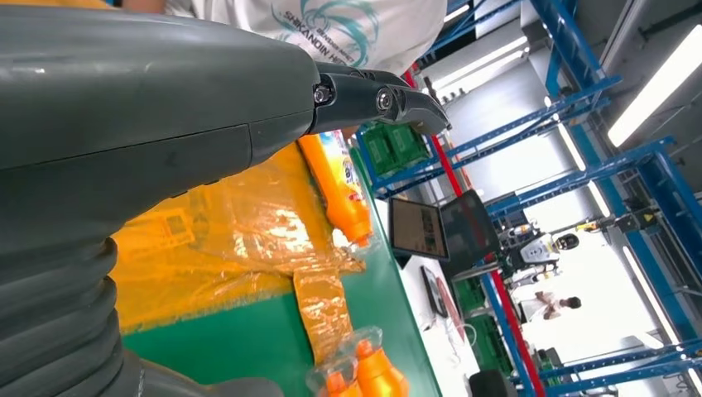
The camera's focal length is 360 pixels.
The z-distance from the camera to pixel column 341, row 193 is 569 millimeters.
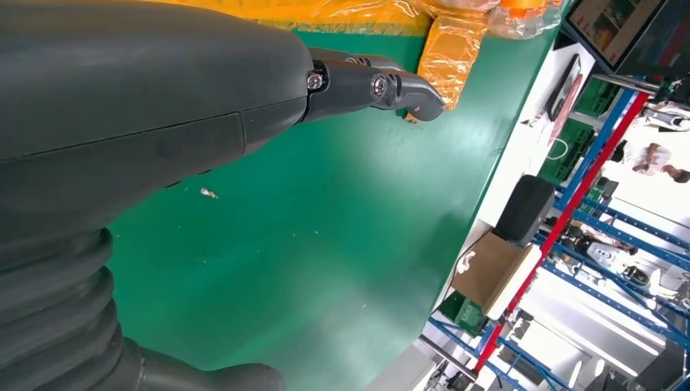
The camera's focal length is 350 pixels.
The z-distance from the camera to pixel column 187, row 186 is 255 millimeters.
